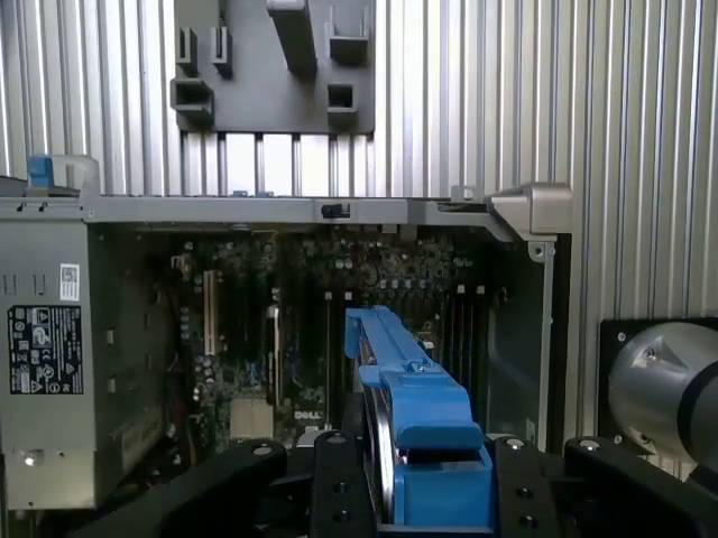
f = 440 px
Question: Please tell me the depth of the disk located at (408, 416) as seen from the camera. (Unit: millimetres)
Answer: That's 103 millimetres.

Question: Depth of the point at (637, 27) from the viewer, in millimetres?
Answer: I'd say 475 millimetres.

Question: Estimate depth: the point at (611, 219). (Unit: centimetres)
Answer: That's 48.8 centimetres.

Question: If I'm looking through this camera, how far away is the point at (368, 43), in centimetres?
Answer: It's roughly 46.3 centimetres from the lens.

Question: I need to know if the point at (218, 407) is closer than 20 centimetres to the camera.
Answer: no

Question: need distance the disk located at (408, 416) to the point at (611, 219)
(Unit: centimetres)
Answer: Roughly 48.0 centimetres.

